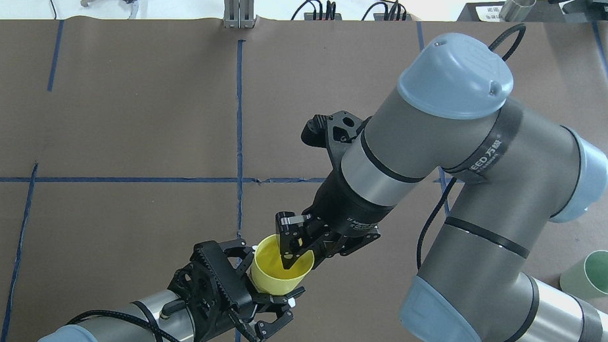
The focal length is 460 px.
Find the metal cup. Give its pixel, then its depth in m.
(512, 9), 1.083 m
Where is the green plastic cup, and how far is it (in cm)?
(603, 272), 80.1 cm
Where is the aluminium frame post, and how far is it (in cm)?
(238, 13), 99.0 cm
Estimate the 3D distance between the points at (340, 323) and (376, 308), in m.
0.071
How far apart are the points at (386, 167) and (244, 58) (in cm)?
67.9
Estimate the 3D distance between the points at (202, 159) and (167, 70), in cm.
23.3
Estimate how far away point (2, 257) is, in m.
0.834
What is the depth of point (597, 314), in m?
0.413
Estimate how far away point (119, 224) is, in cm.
86.2
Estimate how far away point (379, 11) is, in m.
1.162
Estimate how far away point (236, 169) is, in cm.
90.3
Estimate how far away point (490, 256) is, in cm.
38.7
